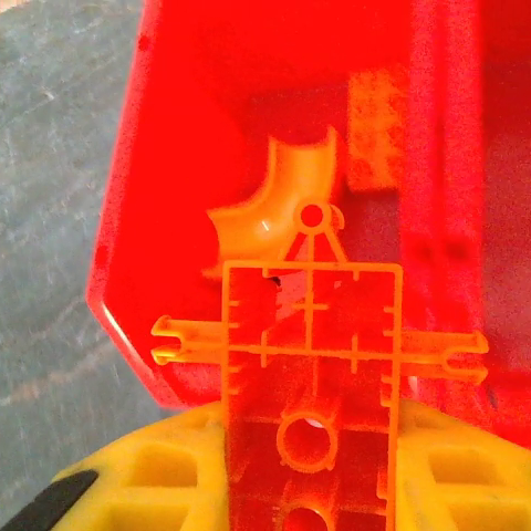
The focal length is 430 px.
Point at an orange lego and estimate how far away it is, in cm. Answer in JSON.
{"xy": [316, 364], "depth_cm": 7.4}
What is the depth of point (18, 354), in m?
0.264
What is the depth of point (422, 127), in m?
0.126
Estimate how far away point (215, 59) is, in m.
0.200
